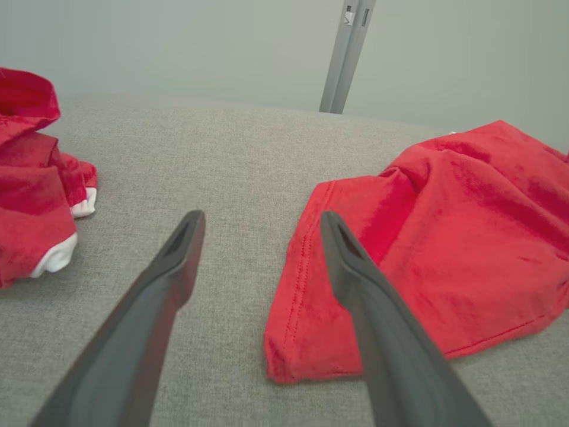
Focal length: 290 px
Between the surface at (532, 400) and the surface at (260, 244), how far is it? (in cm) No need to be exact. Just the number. 18
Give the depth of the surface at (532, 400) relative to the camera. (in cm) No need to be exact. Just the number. 18
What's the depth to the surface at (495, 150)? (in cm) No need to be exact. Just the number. 27
